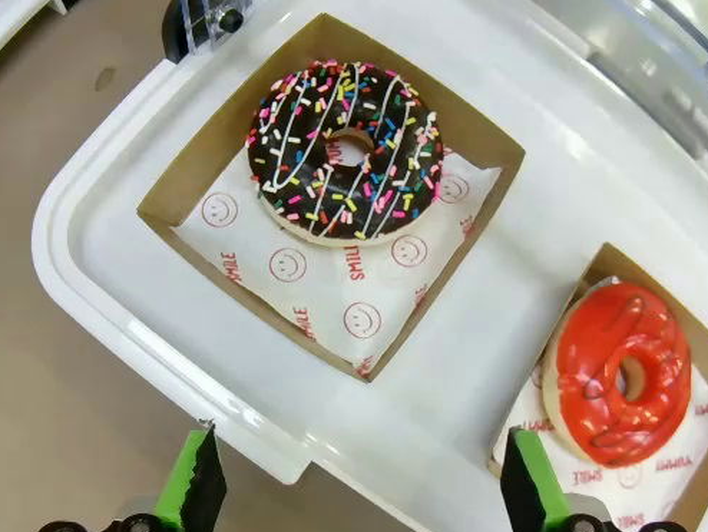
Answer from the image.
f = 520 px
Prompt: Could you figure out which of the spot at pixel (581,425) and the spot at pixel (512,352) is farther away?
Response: The spot at pixel (512,352).

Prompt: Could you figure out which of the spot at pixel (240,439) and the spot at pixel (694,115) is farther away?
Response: The spot at pixel (694,115).

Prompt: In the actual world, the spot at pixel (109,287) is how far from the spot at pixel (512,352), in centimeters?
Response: About 20.1 cm.

